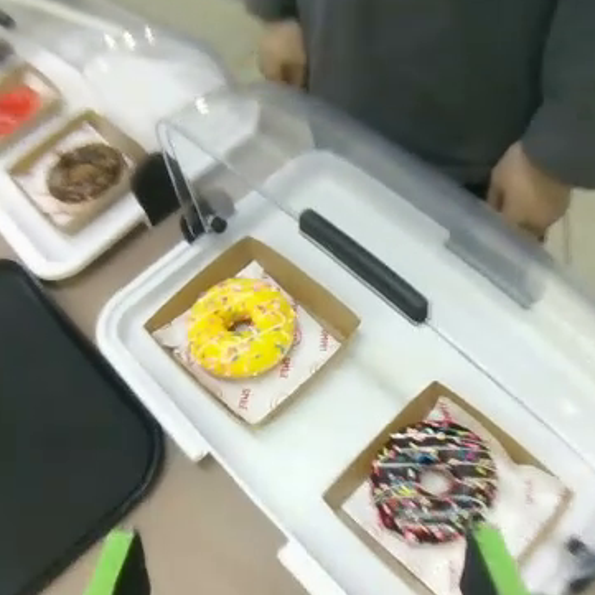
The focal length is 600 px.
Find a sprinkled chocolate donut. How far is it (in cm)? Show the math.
Location: (447, 450)
Opposite edges: (371, 482), (496, 482)
Apparent span = 496 - 371 = 125 px
True span: about 8.8 cm
Depth = focal length * true span / apparent span = 600 * 8.8 / 125 = 42.2 cm
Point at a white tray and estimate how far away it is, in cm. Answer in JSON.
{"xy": [285, 463], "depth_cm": 45.7}
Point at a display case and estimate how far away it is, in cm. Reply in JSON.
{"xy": [468, 312], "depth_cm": 29.3}
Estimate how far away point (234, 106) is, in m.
0.396
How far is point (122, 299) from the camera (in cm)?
52.5
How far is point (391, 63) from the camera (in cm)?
51.3
